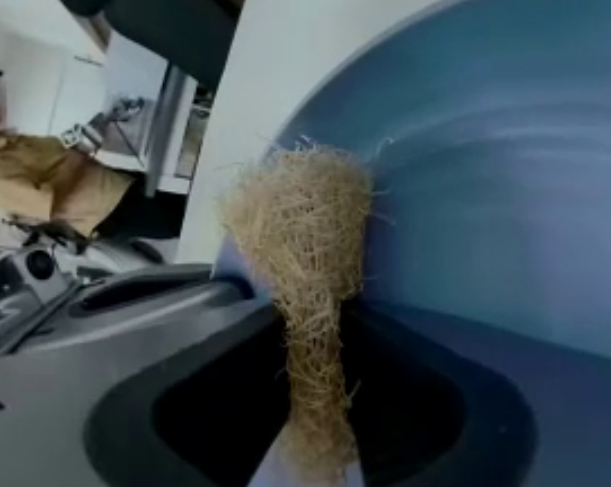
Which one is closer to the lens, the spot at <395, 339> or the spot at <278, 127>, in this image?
the spot at <395, 339>

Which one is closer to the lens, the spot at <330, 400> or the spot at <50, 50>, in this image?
the spot at <330, 400>

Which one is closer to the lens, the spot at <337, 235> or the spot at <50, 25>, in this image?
the spot at <337, 235>

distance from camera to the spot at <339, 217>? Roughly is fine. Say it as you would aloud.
one hundred ten millimetres

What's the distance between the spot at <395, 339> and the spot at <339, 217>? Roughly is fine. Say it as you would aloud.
forty-one millimetres

